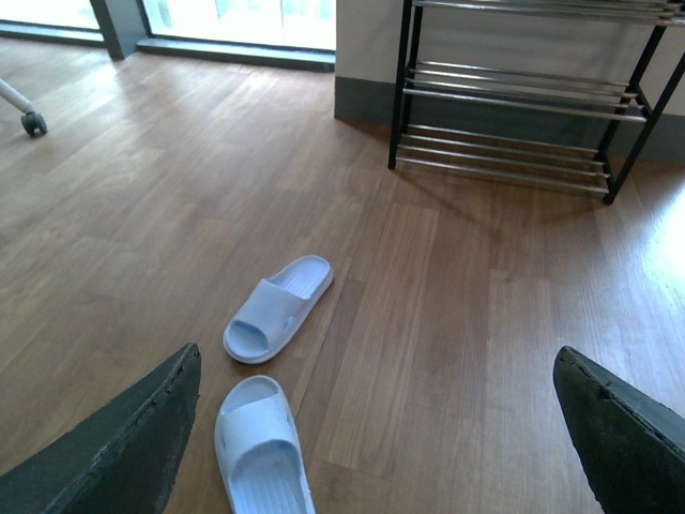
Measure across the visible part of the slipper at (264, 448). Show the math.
Actual size: about 10.5 cm
Edge pixels: (217, 459), (298, 441)
Apparent size = sqrt((298 - 217)^2 + (459 - 441)^2) = 83 px
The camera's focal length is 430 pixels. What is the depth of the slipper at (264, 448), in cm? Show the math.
Depth = focal length * actual size / apparent size = 430 * 10.5 / 83 = 54.4 cm
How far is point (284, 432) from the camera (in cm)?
56.3
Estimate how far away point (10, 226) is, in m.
0.873
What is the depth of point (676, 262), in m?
0.833
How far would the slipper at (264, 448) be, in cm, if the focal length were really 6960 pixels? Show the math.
Depth = focal length * actual size / apparent size = 6960 * 10.5 / 83 = 880.5 cm
